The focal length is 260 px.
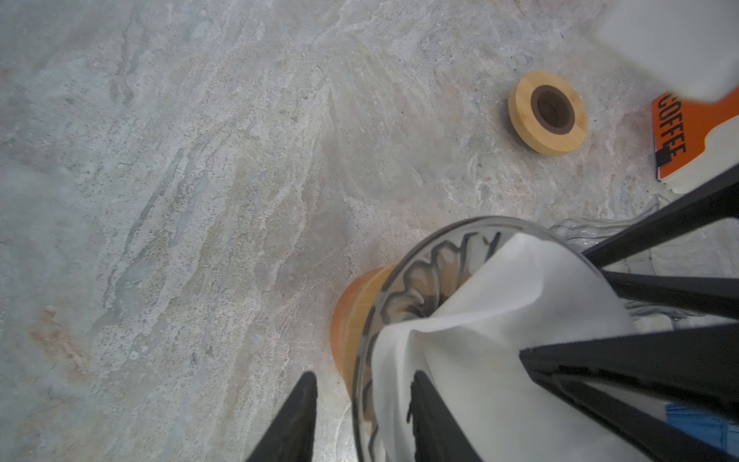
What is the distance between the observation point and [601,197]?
12.90 inches

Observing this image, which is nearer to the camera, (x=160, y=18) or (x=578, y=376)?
(x=578, y=376)

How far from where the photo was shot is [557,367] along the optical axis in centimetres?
9.5

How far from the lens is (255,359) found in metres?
0.210

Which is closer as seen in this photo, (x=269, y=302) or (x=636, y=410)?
(x=636, y=410)

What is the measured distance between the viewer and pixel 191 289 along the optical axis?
211 millimetres

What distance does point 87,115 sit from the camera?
0.220m

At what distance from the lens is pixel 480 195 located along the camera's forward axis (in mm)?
288

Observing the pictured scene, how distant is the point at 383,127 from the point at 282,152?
0.109m

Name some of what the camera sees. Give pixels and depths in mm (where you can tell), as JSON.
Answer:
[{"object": "spare wooden collar", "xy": [547, 112], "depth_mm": 310}, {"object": "clear ribbed dripper", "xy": [423, 275]}]

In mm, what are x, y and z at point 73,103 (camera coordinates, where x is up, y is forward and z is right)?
(105, 220, -247)

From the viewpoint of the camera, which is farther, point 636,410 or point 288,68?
point 288,68

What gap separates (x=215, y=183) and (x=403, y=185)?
17.8cm

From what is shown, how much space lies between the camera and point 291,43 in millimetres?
277

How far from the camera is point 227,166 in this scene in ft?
0.776

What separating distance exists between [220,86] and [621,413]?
0.338 metres

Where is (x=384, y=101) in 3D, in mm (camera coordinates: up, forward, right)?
(139, 287, 22)

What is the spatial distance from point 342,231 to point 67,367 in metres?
0.221
